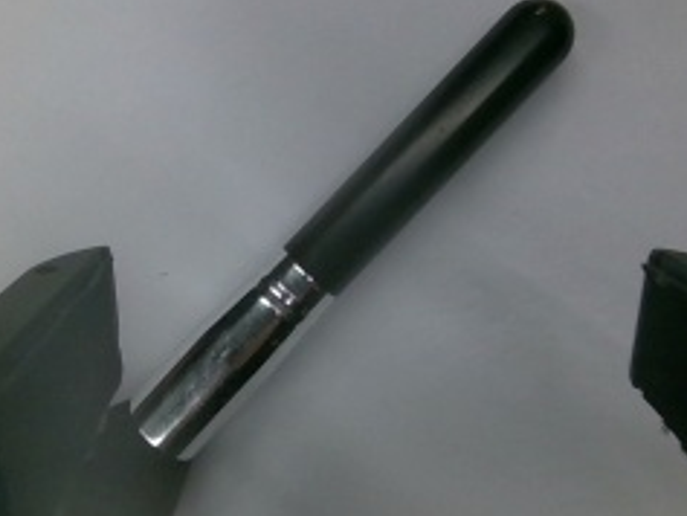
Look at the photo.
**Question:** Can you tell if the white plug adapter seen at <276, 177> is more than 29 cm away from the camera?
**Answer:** White plug adapter not visible

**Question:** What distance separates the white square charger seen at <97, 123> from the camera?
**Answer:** No white square charger in this image

